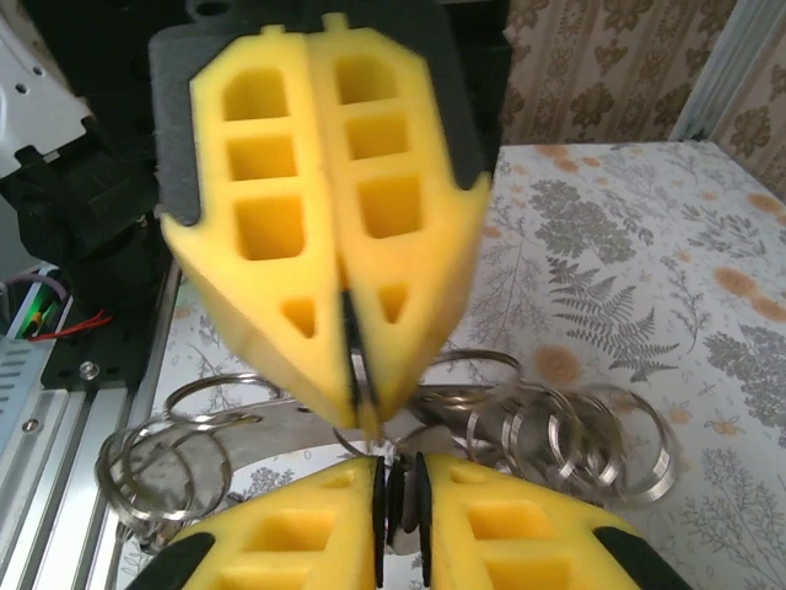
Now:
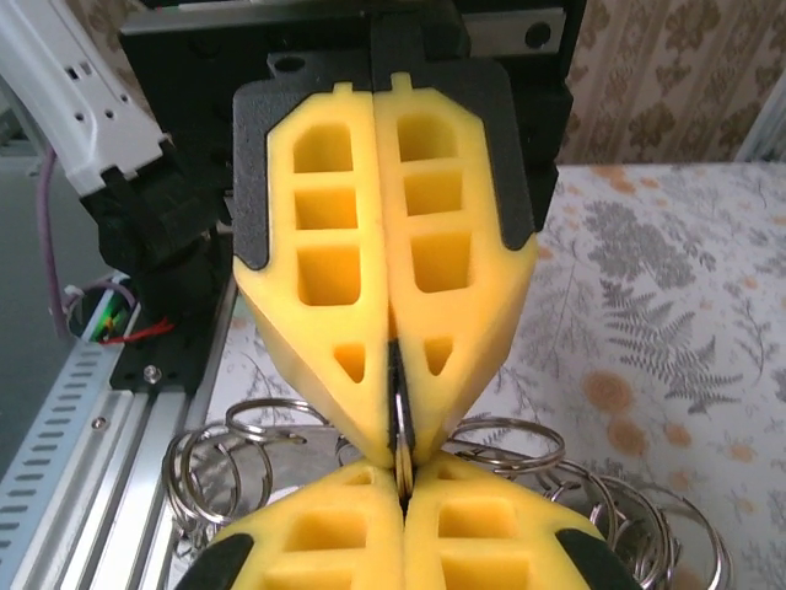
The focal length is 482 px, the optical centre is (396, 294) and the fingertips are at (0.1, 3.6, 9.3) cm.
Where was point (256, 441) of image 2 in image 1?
[204, 431]
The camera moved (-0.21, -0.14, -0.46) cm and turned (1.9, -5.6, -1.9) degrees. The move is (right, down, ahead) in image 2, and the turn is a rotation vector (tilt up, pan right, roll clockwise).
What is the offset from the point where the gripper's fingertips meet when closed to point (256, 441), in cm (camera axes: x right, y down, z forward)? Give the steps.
Same point in image 1: (204, 431)
Lens distortion: small
Corrected for the turn = (204, 431) rotated by (-1.9, 5.6, 1.9) degrees = (251, 438)
Shift in x = 251 - 256 = -5 px, too small to triangulate
Depth ≈ 33.0 cm
Right of the camera ≈ -9.7 cm
Down from the camera ≈ 10.2 cm
Offset = (right, down, depth) - fingertips = (-9.7, 10.2, 33.0) - (0.1, 3.6, 9.3) = (-9.8, 6.6, 23.7) cm
Between the fingers? no
